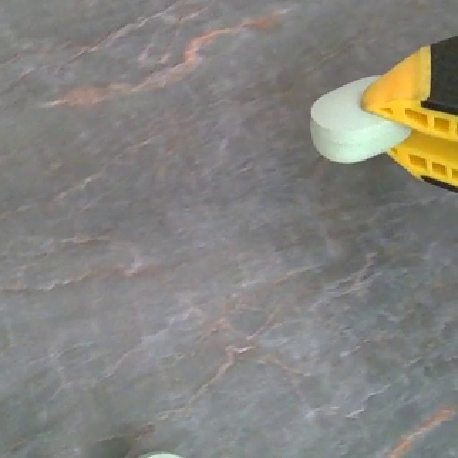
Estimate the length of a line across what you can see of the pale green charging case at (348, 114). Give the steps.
Actual size ≈ 4.2 cm
Edge pixels: (333, 90), (374, 155)
Size in the image = √((374 − 333)² + (155 − 90)²) = 77 px
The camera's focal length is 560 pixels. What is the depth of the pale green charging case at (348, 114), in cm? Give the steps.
Distance from the camera = focal length × actual size / size in the image = 560 × 4.2 / 77 = 30.5 cm
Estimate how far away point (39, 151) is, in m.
0.298
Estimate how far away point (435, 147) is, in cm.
29.5
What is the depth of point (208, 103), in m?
0.340
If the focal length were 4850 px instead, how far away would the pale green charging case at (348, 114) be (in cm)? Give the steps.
Distance from the camera = focal length × actual size / size in the image = 4850 × 4.2 / 77 = 264.5 cm
